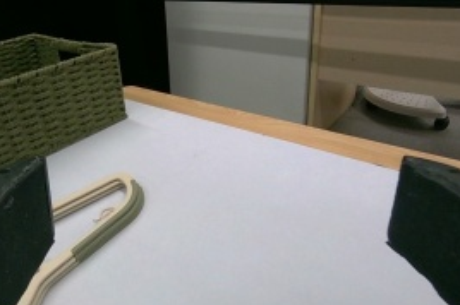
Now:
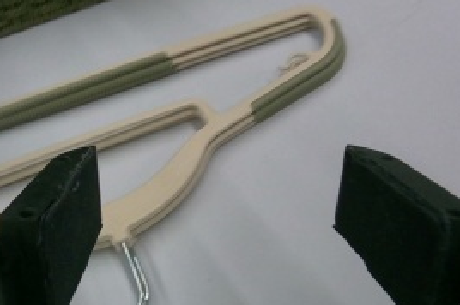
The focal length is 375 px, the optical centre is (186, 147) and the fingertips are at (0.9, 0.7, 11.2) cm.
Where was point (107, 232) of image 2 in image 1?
out of view
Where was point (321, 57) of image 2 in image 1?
[122, 207]
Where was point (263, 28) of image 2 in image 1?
[86, 194]
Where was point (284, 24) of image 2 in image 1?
[101, 188]
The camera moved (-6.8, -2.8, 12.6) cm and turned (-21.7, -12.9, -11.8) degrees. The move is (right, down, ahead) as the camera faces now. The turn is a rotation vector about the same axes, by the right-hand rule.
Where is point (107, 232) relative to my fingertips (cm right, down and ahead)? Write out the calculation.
Same point in image 1: out of view, so can't triangulate
Estimated depth: about 18.7 cm
Right of the camera = (x - centre x) * depth / focal length = (107 - 186) * 18.7 / 375 = -3.9 cm
Down from the camera = (y - centre y) * depth / focal length = (232 - 147) * 18.7 / 375 = 4.2 cm
From the fingertips = (right, down, depth) - fingertips = (-3.9, 4.2, 18.7) - (0.9, 0.7, 11.2) = (-4.8, 3.5, 7.5) cm
Would the fingertips close on that exact spot? no
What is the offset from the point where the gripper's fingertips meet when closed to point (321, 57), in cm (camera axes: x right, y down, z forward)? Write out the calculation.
Same point in image 1: (122, 207)
Lens distortion: small
Without the rotation = (122, 207) rotated by (21.7, 12.9, 11.8) degrees = (211, 58)
Disparity in x = 211 - 321 = -110 px
Pixels from centre = 211 - 186 = 25 px
Depth = (focal length * move right - pixels from centre * move ahead) / disparity = (375 * (-6.8) - 25 * 12.6) / (-110) = (-2550 - 315) / (-110) = -2865 / (-110) = 26.0 cm
Right of the camera: about 9.5 cm
Down from the camera: about -6.3 cm
From the fingertips = (right, down, depth) - fingertips = (9.5, -6.3, 26.0) - (0.9, 0.7, 11.2) = (8.6, -7.0, 14.8) cm
Would the fingertips close on that exact spot? no
